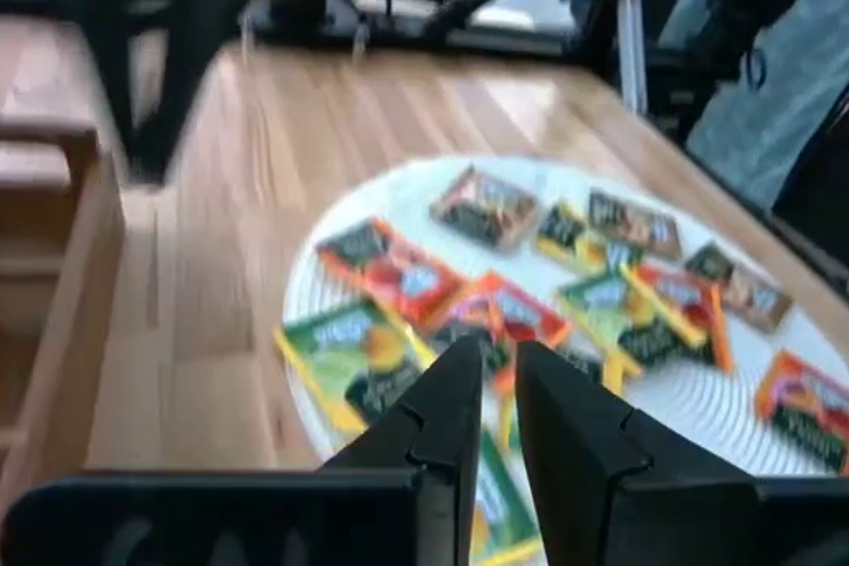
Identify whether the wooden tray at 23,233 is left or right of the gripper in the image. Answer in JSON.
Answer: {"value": "left"}
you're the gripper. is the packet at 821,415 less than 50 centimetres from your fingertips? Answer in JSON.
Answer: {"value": true}
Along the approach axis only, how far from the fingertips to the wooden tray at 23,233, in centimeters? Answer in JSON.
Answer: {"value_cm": 16.0}
